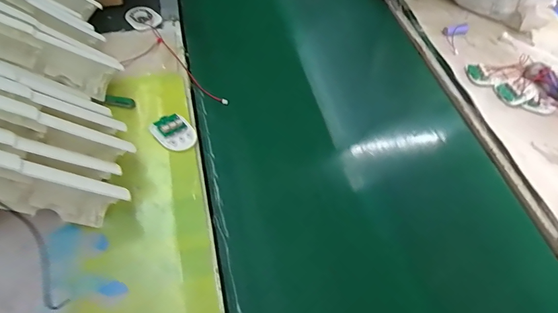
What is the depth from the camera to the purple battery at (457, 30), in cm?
70.7
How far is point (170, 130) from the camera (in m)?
0.501
